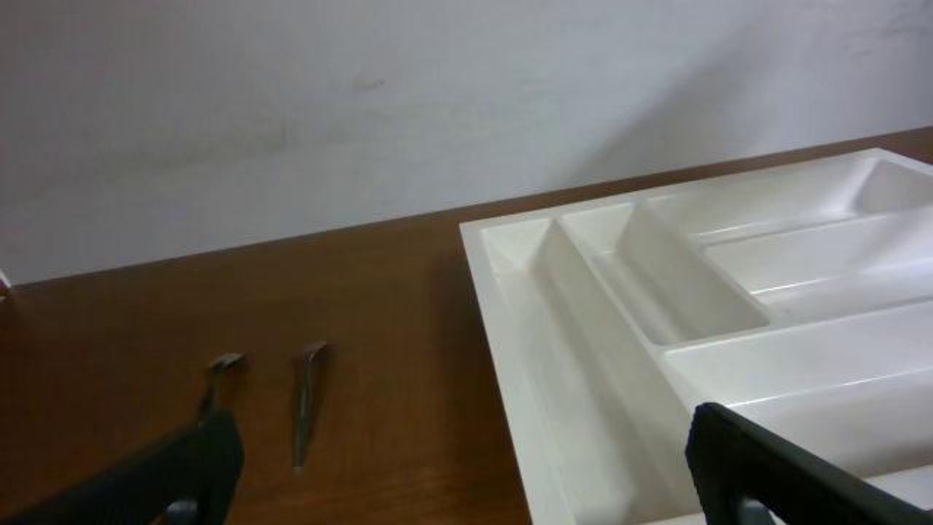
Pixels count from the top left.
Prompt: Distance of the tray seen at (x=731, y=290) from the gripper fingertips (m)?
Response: 0.285 m

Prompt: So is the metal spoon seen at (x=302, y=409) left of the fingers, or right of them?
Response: left

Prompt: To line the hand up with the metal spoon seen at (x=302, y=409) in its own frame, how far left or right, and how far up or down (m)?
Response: left: 0.119 m, down: 0.170 m

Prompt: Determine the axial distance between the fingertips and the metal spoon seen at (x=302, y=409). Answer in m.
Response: 0.187 m

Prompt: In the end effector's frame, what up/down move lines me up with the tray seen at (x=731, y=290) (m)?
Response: down: 0.084 m

